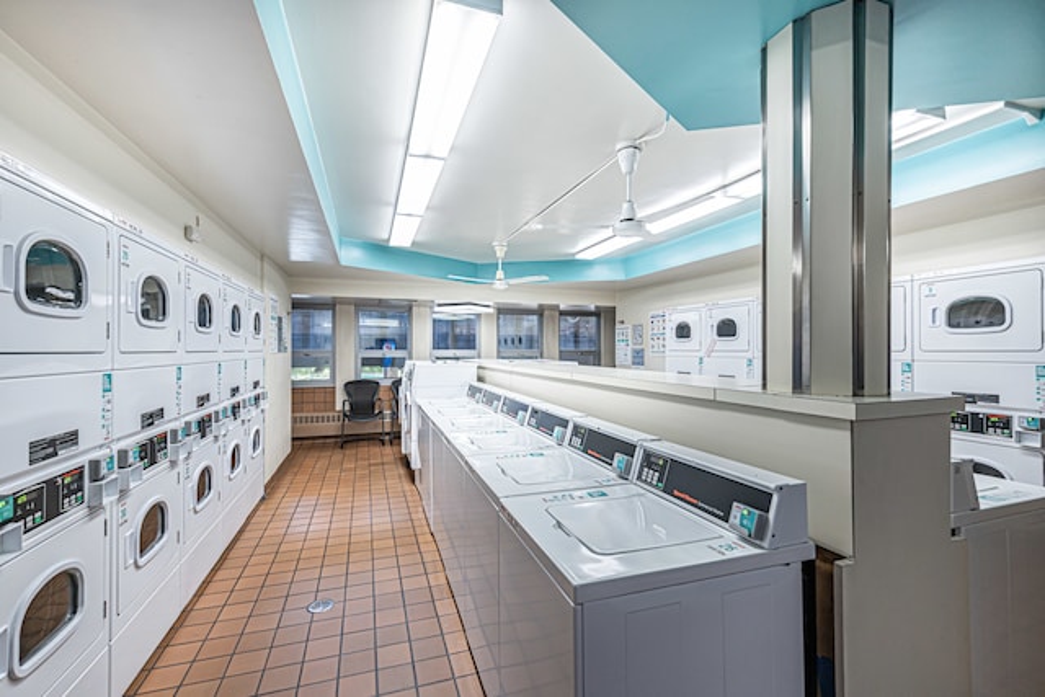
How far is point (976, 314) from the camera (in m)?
2.898
